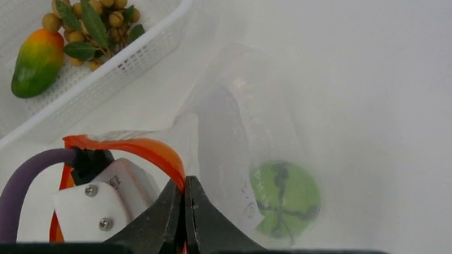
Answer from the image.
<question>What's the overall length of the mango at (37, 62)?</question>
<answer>0.107 metres</answer>
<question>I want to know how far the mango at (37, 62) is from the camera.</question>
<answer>0.483 metres</answer>
